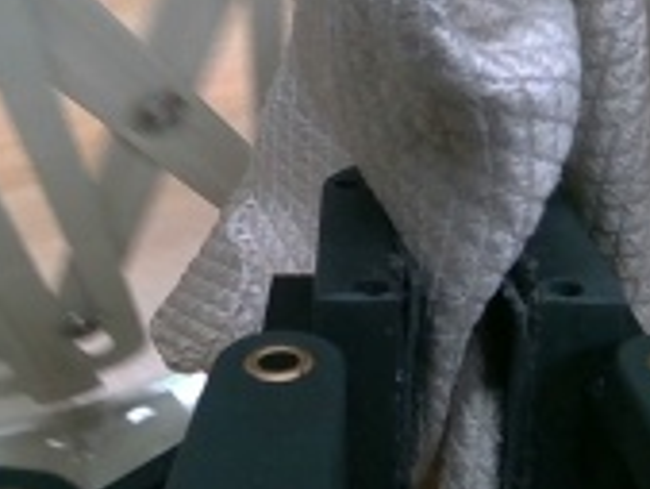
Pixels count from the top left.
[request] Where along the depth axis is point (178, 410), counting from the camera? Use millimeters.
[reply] 210 millimeters.
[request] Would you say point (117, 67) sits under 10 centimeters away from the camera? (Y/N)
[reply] N.
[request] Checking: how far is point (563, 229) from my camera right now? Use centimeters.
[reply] 8.8 centimeters.
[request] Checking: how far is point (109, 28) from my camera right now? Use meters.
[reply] 0.133 meters.
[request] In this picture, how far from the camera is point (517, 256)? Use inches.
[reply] 3.2 inches.
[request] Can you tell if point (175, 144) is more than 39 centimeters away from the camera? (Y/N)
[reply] N.
